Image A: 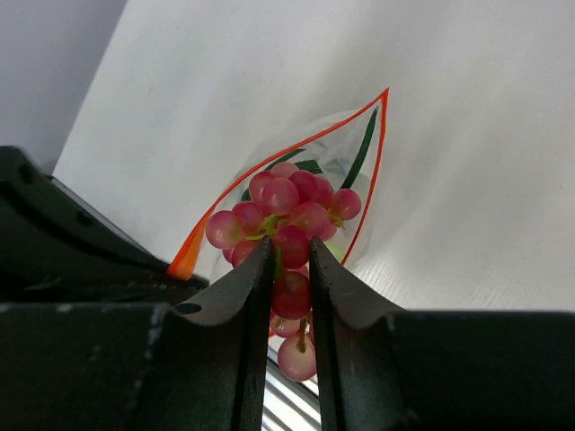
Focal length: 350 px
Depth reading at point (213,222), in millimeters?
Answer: 166 mm
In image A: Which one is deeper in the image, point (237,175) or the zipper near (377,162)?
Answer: point (237,175)
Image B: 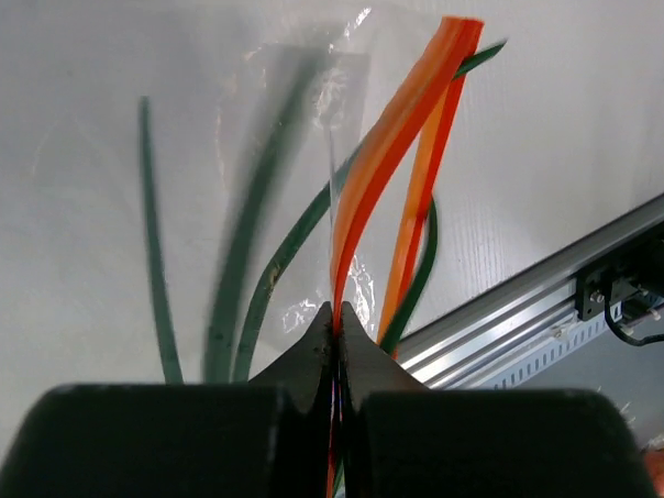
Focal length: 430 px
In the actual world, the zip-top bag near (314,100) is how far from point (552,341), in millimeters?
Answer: 377 mm
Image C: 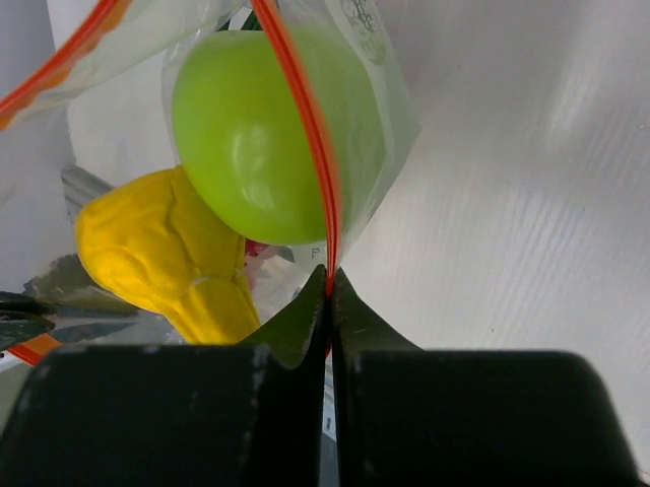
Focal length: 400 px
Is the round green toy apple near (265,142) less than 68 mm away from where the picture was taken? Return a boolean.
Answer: false
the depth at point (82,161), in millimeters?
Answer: 597 mm
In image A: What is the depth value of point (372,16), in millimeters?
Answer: 418 mm
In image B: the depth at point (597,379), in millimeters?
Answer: 544 mm
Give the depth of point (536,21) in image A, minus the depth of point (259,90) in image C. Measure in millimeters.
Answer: 230 mm
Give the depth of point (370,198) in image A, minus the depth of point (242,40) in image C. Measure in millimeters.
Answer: 271 mm
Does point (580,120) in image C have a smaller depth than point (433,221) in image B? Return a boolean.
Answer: true
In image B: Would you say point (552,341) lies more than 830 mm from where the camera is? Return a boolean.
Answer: false
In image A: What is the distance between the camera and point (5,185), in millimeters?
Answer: 131 mm
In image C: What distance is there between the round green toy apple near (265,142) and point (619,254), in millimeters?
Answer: 194 mm
